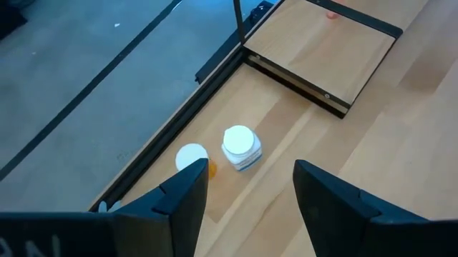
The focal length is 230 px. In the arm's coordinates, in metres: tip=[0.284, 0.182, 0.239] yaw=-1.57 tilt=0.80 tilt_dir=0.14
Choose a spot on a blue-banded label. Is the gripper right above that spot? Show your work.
Blue-banded label: at (249, 160)
Going straight down, the gripper lands at: (263, 216)
Error right in the picture ≈ -0.015 m
Error up in the picture ≈ 0.071 m
Picture right, in the arm's axes = (cos(yaw), sin(yaw)) = (cos(-1.57), sin(-1.57)) = (0.001, -1.000)
Picture up, in the arm's axes = (-sin(yaw), cos(yaw)) = (1.000, 0.001)
Move = error right · picture right + error up · picture up = -0.015 · (0.001, -1.000) + 0.071 · (1.000, 0.001) = (0.071, 0.015) m
Goal = tip + move = (0.284, 0.182) + (0.071, 0.015) = (0.355, 0.197) m
Distance to move = √(0.071² + 0.015²) = 0.073 m
Lined up (within 0.02 m)? 0.073 ≥ 0.02, so no
